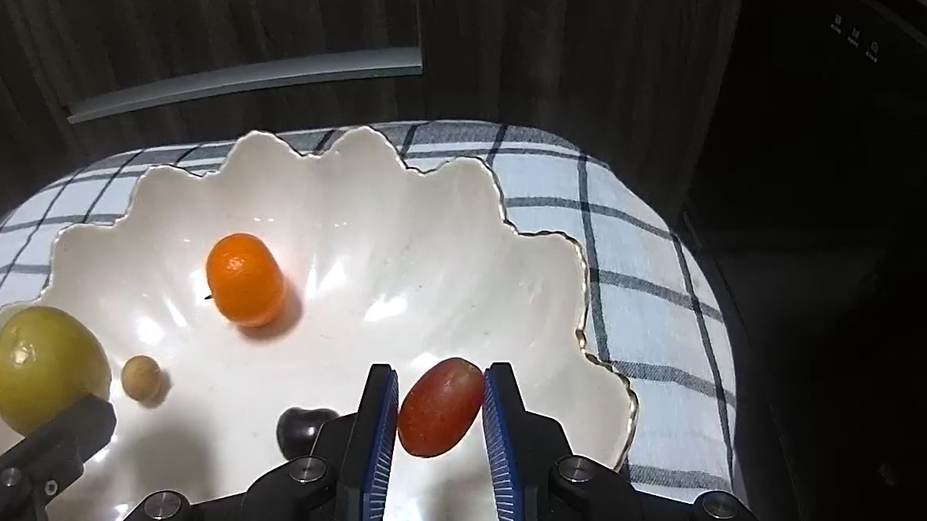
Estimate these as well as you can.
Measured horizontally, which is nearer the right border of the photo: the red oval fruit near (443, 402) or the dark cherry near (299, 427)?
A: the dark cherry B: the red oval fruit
B

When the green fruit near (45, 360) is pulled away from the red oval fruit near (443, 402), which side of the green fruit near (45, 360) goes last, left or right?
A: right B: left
A

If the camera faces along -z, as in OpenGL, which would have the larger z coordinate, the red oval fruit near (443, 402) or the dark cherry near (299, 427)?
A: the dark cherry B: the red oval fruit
B

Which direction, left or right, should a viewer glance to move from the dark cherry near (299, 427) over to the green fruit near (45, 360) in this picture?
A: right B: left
B

